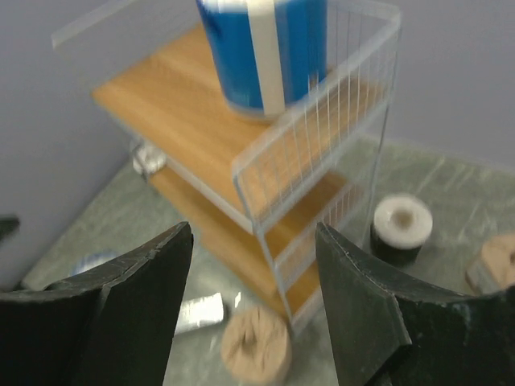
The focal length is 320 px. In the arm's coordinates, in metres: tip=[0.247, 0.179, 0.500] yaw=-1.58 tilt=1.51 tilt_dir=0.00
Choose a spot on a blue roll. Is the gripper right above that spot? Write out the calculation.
Blue roll: pixel (269, 44)
Spot straight below the gripper: (317, 369)
Gap right in the image: about 0.008 m, ignoring height (the point only appears left of the landing spot because of the viewpoint)
Gap up in the image: about 0.163 m
Image right, in the arm's axes = (cos(yaw), sin(yaw)) = (cos(-1.58), sin(-1.58)) = (-0.009, -1.000)
Image up, in the arm's axes = (-sin(yaw), cos(yaw)) = (1.000, -0.009)
Move = gap right * image right + gap up * image up = 0.008 * (-0.009, -1.000) + 0.163 * (1.000, -0.009) = (0.163, -0.009) m
New position = tip + move = (0.247, 0.179) + (0.163, -0.009) = (0.410, 0.170) m
Distance to move = sqrt(0.163^2 + (-0.009)^2) = 0.163 m
Lined up (within 0.02 m)? 0.163 >= 0.02, so no
